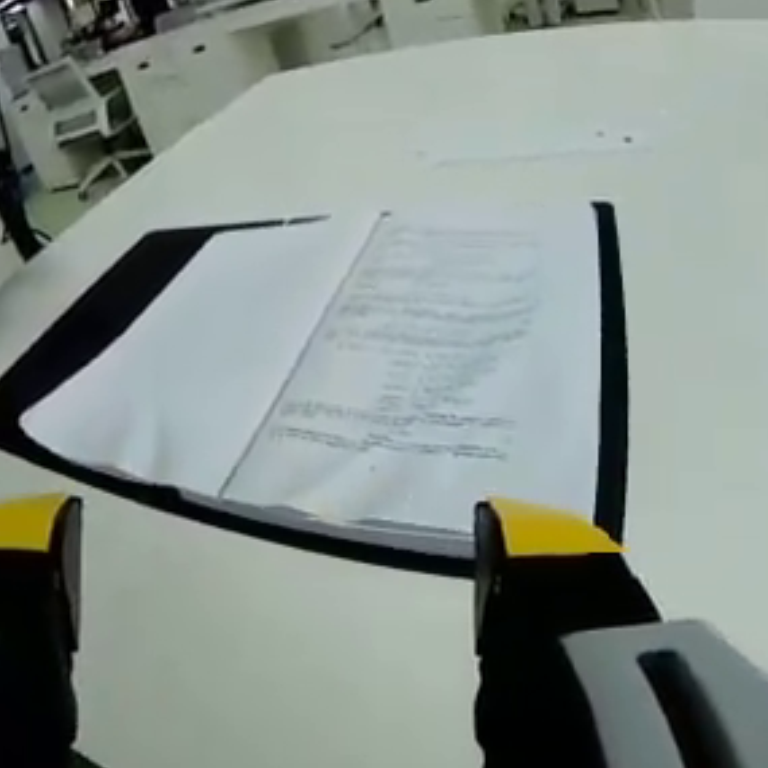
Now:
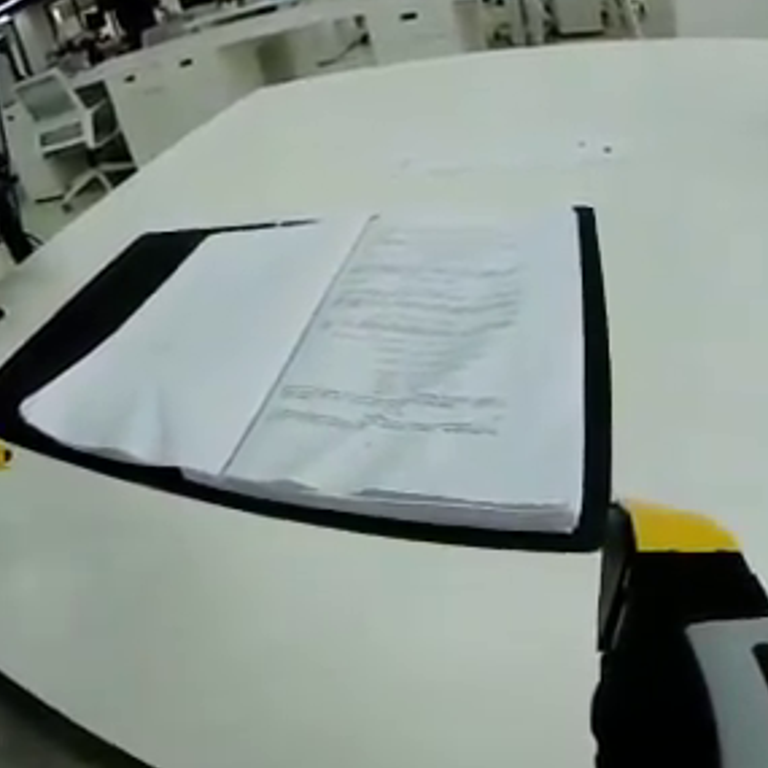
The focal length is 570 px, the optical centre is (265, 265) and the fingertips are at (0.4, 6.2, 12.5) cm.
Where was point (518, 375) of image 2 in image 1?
[532, 389]
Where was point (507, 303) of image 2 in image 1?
[522, 310]
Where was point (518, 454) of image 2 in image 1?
[529, 477]
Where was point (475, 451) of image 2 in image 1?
[484, 475]
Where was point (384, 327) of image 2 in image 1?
[392, 337]
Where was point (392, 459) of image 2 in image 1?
[397, 484]
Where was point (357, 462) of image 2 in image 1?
[360, 486]
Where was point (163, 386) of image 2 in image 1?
[163, 399]
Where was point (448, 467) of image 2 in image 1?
[455, 493]
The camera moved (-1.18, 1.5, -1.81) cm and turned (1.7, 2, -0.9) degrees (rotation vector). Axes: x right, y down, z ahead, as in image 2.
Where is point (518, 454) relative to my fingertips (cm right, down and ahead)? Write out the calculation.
Match in image 1: (529, 477)
Lens distortion: too large to triangulate
Depth: about 23.9 cm
Right of the camera: about 11.9 cm
Down from the camera: about 8.9 cm
From the fingertips = (right, down, depth) - fingertips = (11.9, 8.9, 23.9) - (0.4, 6.2, 12.5) = (11.5, 2.7, 11.4) cm
Between the fingers? no
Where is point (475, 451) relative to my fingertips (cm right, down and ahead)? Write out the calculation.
Match in image 1: (484, 475)
Lens distortion: too large to triangulate
Depth: about 25.1 cm
Right of the camera: about 10.1 cm
Down from the camera: about 8.9 cm
From the fingertips = (right, down, depth) - fingertips = (10.1, 8.9, 25.1) - (0.4, 6.2, 12.5) = (9.7, 2.7, 12.6) cm
Between the fingers? no
